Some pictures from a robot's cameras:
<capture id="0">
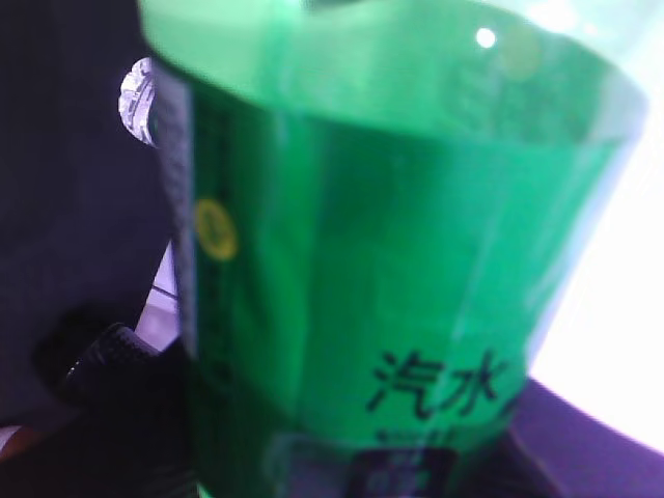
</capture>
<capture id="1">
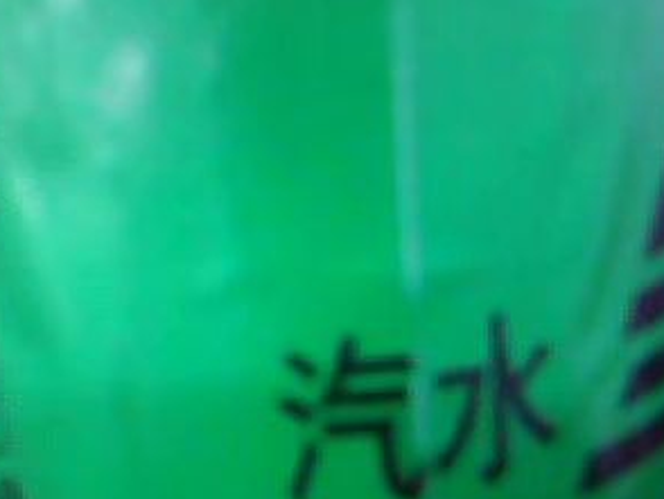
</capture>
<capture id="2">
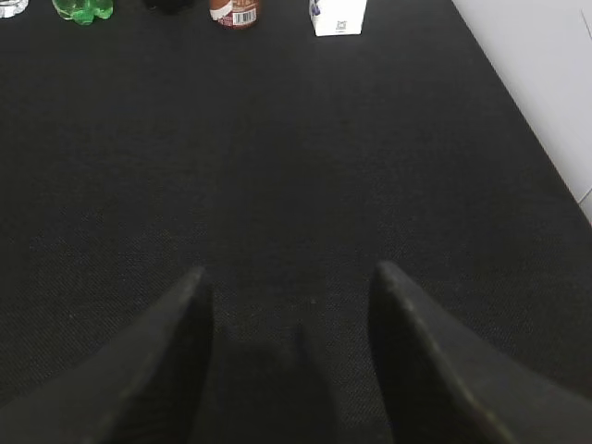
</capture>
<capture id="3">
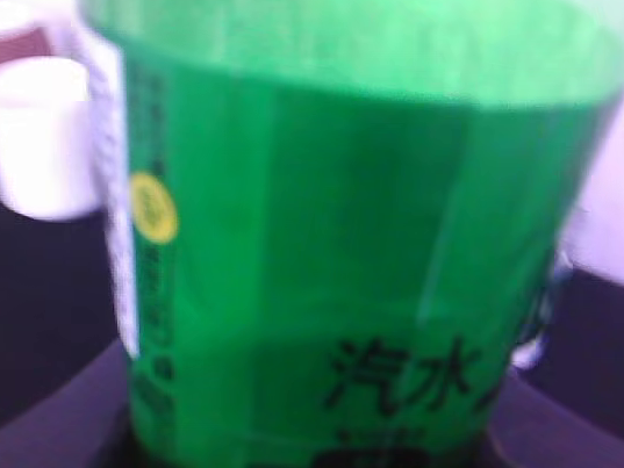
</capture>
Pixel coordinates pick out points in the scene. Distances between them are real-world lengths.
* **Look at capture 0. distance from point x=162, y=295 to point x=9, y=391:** 4.9 inches.
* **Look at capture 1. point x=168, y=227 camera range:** 2.3 inches.
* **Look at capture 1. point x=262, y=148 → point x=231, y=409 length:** 0.6 inches.
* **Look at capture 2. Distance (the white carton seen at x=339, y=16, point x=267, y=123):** 6.4 inches.
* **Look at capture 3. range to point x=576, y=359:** 12.0 inches.
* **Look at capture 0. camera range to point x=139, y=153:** 13.1 inches.
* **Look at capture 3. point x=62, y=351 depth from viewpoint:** 12.1 inches.
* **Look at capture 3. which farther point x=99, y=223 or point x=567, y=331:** Point x=99, y=223.
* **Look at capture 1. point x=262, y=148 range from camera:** 2.2 inches.
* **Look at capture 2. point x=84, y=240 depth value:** 12.5 inches.
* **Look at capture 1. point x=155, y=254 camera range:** 2.3 inches.
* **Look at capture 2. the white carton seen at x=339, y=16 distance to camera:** 18.7 inches.
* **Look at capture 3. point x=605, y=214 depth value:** 14.2 inches.
